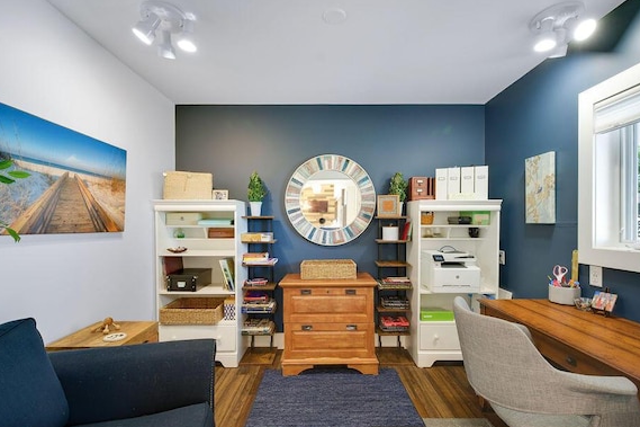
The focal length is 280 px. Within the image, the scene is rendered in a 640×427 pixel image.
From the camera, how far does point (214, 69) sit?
2279 mm

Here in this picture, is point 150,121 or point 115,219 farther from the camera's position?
point 150,121

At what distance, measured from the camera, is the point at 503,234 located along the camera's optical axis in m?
2.65

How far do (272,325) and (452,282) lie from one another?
1727 mm

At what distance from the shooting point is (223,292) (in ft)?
8.44

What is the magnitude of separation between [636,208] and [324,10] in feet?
6.98

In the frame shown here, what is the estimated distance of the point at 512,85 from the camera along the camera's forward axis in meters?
2.49

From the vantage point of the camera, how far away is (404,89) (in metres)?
2.60

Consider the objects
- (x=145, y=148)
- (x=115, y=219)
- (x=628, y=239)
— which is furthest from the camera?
(x=145, y=148)

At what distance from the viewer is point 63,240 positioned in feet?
5.68

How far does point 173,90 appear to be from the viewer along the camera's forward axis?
2.69 metres

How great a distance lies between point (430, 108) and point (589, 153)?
5.06ft

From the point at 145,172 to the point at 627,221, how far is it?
3483mm

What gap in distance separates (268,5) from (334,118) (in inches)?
57.1

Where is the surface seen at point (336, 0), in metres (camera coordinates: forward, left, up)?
(1.55, -0.10, 1.16)

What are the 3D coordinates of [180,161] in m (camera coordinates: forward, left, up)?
(3.03, 1.46, 0.54)

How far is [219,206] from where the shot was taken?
2.56 metres

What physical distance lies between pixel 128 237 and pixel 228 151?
1227 millimetres

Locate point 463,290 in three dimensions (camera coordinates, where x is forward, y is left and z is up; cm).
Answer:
(245, -127, -67)

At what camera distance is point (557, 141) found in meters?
2.00

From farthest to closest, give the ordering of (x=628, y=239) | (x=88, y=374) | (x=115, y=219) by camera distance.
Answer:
(x=115, y=219), (x=628, y=239), (x=88, y=374)

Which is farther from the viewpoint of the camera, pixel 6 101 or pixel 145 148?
pixel 145 148

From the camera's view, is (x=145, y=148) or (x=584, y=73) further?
(x=145, y=148)
